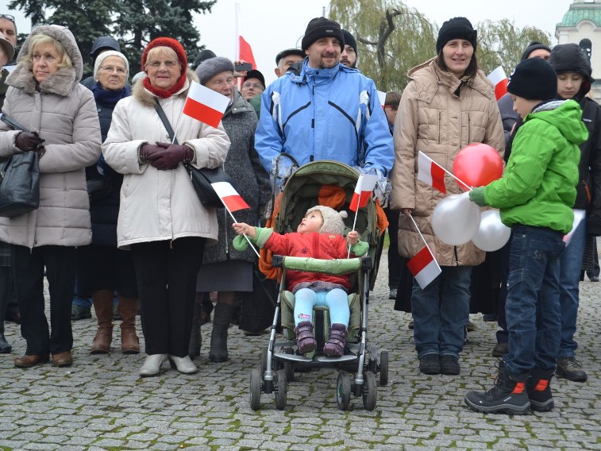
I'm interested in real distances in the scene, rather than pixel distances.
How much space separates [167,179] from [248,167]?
1.05 m

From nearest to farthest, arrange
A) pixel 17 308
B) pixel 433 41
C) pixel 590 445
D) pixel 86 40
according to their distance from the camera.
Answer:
1. pixel 590 445
2. pixel 17 308
3. pixel 86 40
4. pixel 433 41

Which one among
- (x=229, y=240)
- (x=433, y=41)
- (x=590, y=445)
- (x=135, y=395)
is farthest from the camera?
(x=433, y=41)

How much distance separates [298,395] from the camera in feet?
19.8

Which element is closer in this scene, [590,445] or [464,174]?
[590,445]

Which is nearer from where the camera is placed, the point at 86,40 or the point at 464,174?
the point at 464,174

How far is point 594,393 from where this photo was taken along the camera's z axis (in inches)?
244

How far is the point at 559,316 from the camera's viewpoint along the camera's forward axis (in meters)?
5.90

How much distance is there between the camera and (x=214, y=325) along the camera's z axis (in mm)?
7174

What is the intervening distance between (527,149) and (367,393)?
1.76m

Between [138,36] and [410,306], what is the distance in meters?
17.5

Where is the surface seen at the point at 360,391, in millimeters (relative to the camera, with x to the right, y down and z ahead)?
(362, 1007, 5585)

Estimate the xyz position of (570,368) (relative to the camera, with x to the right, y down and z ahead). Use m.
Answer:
(1.97, 1.04, 6.67)

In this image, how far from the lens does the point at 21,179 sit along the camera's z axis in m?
6.50

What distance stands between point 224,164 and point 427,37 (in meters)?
25.2

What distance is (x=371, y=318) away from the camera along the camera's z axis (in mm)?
9397

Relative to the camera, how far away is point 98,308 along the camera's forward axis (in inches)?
293

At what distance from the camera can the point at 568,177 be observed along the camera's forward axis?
5.59 meters

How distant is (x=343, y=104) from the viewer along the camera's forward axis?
6.77m

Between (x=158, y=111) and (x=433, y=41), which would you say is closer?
(x=158, y=111)

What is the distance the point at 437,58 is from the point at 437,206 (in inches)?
54.3

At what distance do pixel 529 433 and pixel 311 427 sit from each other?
1.23m

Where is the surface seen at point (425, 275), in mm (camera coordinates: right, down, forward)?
(909, 368, 6688)
